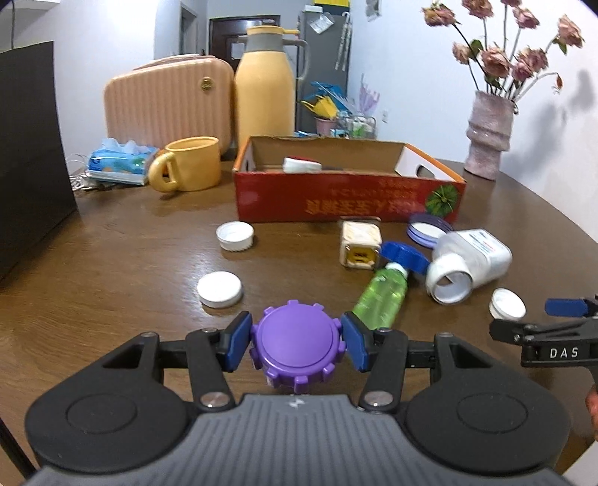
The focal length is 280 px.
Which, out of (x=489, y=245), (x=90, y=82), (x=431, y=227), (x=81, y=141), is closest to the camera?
(x=489, y=245)

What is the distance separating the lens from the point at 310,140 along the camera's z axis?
519 millimetres

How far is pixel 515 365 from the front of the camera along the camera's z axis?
17.7 cm

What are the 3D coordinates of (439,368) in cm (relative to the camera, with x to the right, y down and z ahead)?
(4.4, 3.7, 7.4)

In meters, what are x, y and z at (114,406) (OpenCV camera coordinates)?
(-0.043, 0.037, 0.047)

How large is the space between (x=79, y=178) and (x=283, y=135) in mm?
487

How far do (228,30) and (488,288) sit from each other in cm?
495.4

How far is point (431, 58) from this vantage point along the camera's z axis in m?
1.111

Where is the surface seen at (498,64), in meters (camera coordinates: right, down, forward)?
(0.416, -0.383, 0.369)

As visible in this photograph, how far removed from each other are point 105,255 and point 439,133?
144.1 cm

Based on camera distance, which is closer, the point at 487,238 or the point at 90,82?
the point at 487,238

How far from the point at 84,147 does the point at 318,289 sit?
11.048 ft

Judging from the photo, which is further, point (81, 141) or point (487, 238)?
point (81, 141)

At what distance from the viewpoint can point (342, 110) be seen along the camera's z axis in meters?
2.303

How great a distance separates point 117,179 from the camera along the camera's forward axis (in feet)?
1.489

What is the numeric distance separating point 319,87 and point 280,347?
2962 millimetres

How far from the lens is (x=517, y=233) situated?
1.244ft

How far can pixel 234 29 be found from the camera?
11.170 feet

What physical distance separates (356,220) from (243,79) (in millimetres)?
399

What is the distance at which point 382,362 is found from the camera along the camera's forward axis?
7.9cm

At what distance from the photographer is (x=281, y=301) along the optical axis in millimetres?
249

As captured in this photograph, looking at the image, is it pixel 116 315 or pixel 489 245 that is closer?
pixel 116 315

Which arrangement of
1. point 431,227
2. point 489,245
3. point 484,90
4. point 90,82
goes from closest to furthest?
1. point 489,245
2. point 431,227
3. point 484,90
4. point 90,82
